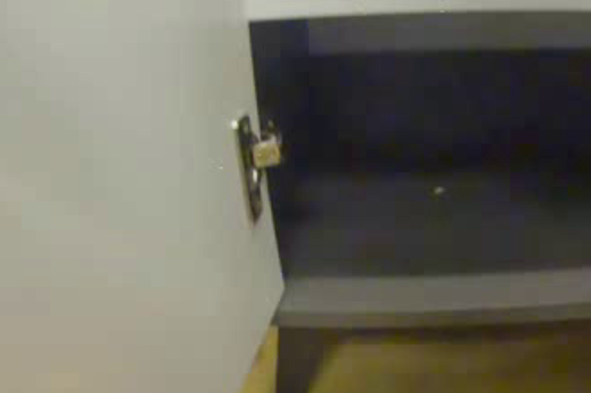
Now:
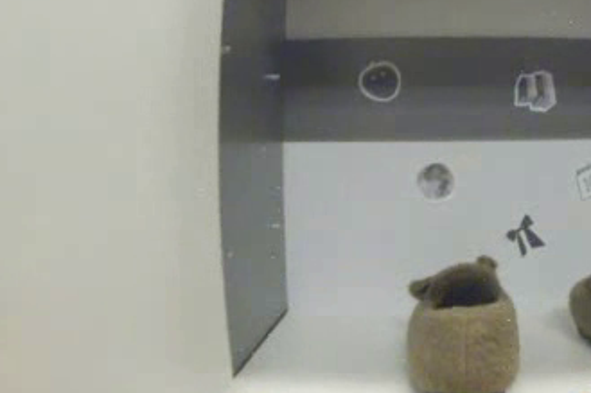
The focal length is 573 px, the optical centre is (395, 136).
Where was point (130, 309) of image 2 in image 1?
out of view
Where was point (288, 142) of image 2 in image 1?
out of view
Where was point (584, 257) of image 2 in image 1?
out of view
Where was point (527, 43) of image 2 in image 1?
out of view
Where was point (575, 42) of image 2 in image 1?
out of view
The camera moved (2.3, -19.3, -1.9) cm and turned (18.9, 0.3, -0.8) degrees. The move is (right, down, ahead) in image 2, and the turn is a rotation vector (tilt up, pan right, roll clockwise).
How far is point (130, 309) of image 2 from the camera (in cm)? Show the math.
In image 1: out of view, so can't triangulate
Depth by eye: about 22.1 cm
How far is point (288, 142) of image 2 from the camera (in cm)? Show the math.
In image 1: out of view, so can't triangulate
Depth by eye: about 60.3 cm
